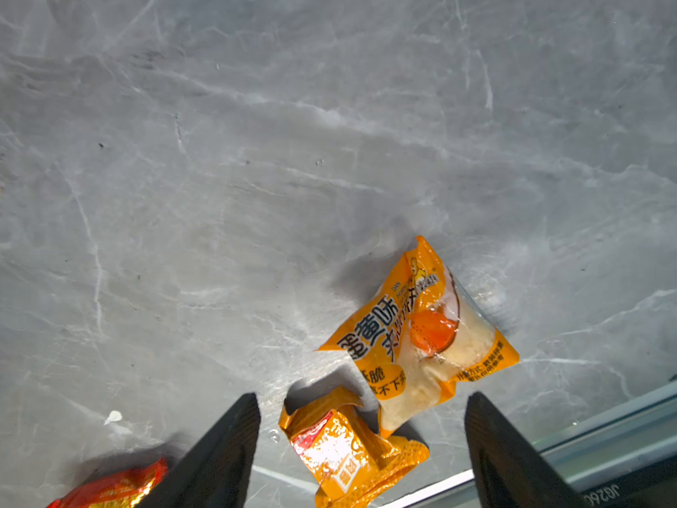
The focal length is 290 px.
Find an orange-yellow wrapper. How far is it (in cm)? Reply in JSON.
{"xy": [120, 491], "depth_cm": 16.6}
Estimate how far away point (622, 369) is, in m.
0.157
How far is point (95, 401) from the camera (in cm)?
17.9
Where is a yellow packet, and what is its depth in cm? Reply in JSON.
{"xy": [420, 342], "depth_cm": 15.2}
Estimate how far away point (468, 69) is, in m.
0.142
